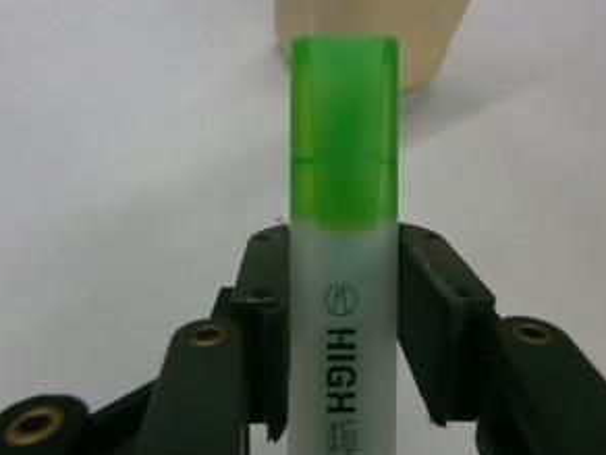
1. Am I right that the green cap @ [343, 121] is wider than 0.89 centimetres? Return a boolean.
true
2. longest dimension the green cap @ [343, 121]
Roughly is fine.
4 centimetres
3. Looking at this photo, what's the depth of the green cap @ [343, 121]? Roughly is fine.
8 centimetres
